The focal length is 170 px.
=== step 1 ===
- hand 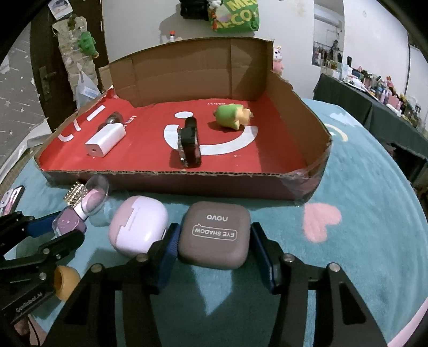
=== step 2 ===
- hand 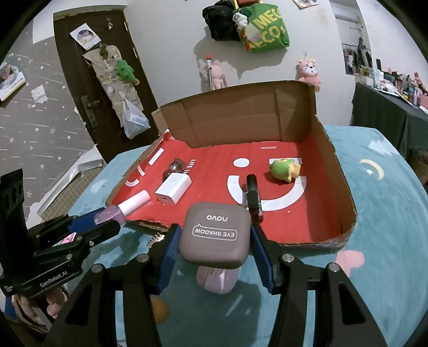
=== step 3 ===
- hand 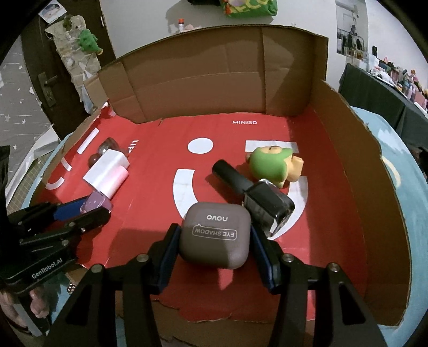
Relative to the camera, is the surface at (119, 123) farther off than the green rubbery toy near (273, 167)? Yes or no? yes
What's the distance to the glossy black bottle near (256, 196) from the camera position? around 4.3 inches
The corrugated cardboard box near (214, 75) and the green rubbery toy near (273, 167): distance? around 6.3 inches
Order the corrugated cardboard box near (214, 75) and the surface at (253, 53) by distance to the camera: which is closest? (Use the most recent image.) the surface at (253, 53)
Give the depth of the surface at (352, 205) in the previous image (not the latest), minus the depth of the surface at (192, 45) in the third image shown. -1.8 inches
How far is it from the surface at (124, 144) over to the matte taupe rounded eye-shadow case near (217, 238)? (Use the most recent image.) around 9.1 inches
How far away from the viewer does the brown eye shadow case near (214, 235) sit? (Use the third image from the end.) around 4.1 inches
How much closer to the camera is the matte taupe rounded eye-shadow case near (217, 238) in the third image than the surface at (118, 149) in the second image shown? 38.9 inches
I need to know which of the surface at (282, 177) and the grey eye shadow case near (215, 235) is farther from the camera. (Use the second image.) the surface at (282, 177)
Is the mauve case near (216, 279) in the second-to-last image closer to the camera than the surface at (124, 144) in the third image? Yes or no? yes
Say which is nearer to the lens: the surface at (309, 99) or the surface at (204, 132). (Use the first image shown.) the surface at (204, 132)
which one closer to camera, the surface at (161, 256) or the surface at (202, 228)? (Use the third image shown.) the surface at (161, 256)
